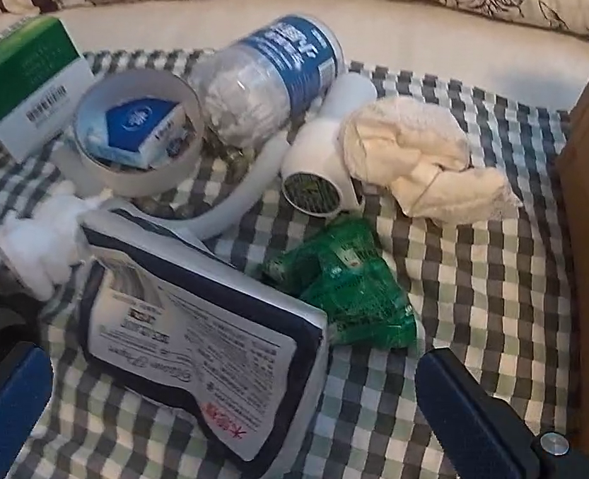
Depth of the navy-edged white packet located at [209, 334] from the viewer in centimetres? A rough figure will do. 16
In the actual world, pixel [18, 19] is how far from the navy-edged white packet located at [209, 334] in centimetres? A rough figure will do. 50
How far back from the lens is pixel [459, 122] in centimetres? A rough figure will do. 26
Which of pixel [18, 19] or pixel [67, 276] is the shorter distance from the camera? pixel [67, 276]
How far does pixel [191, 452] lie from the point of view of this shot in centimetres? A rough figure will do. 18
